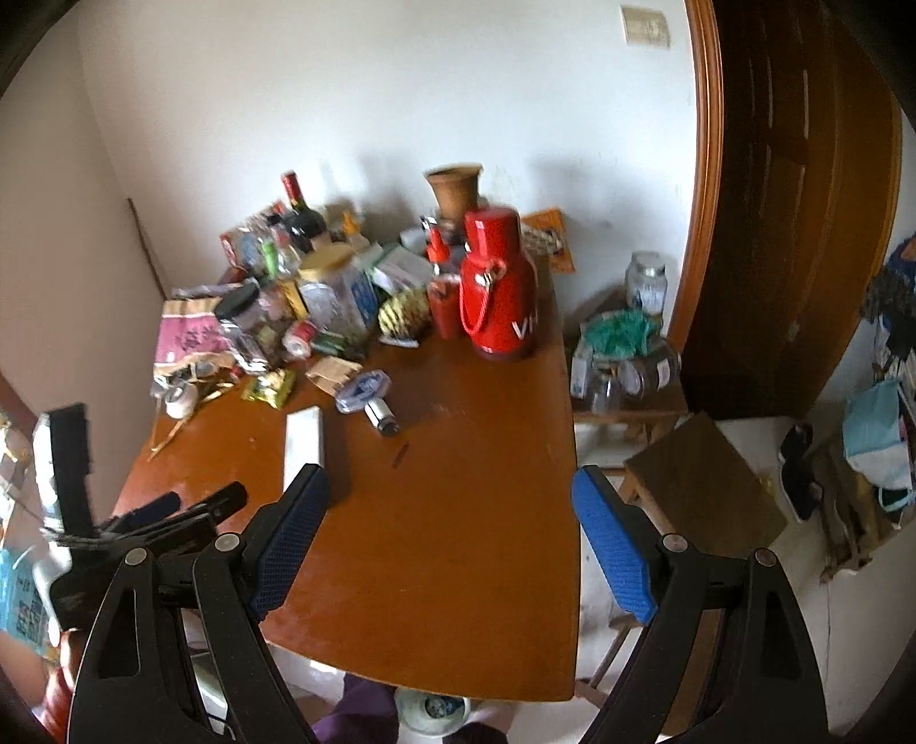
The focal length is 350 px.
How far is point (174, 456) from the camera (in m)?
0.466
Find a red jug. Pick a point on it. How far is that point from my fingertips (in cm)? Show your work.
Where the fingertips would meet: pixel (453, 475), depth ≈ 12.9 cm
Red jug: pixel (497, 272), depth ≈ 38.8 cm
Forward = object depth − fingertip depth = 38.8 − 12.9 = 25.9 cm
Right of the fingertips ≈ 5.3 cm
Down from the fingertips ≈ -15.7 cm
Straight-line distance = √(forward² + right² + down²) = √(25.9² + 5.3² + (-15.7)²) = 30.7 cm
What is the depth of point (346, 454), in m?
0.419
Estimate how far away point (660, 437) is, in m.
0.676
